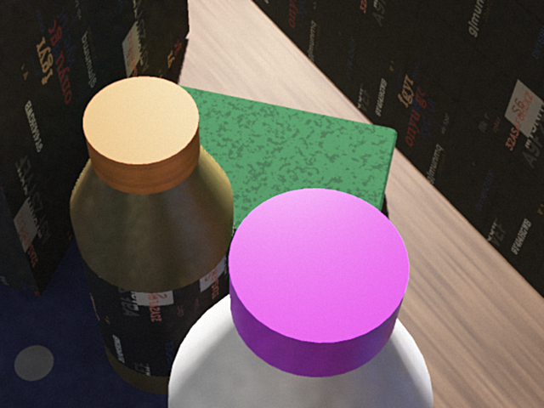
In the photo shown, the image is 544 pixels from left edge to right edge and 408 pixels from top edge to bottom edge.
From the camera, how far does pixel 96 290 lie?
27.7cm

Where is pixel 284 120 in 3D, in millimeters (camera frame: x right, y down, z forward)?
(5, -33, 353)

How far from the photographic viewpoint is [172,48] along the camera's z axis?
0.409 m

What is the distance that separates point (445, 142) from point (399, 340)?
0.535m

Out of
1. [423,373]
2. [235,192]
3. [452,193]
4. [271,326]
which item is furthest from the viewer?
[452,193]

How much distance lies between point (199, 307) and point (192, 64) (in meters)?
0.170

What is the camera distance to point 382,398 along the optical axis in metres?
0.168

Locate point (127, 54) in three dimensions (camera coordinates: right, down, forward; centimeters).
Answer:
(-5.7, -5.9, 35.9)

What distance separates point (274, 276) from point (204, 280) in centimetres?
12.2

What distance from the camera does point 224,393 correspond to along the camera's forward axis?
0.170m

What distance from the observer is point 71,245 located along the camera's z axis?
357mm

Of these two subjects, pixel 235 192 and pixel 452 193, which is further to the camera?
pixel 452 193

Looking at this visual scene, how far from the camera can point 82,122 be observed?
0.333 m

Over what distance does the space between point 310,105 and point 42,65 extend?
14.8 centimetres

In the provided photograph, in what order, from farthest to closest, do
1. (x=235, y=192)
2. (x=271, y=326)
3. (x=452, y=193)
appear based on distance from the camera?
(x=452, y=193) > (x=235, y=192) > (x=271, y=326)

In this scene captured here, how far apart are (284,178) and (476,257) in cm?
8.7

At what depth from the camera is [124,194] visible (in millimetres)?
242

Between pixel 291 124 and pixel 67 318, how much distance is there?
112 millimetres

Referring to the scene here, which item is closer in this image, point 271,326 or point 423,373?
point 271,326

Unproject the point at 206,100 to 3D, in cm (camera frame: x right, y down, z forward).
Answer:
(-2.6, -4.1, 35.7)

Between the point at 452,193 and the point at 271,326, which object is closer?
the point at 271,326

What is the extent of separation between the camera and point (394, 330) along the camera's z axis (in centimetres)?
17.4

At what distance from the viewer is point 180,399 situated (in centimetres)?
18.6
